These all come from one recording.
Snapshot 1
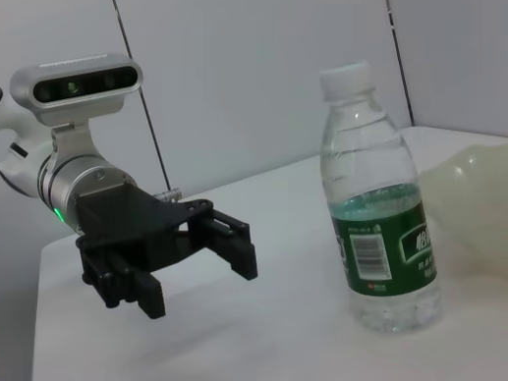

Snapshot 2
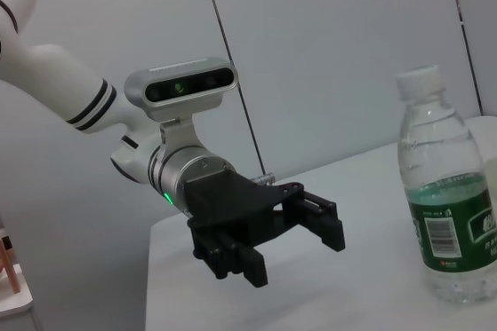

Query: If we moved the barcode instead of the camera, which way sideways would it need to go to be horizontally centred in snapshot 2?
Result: left
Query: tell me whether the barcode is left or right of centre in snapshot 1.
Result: right
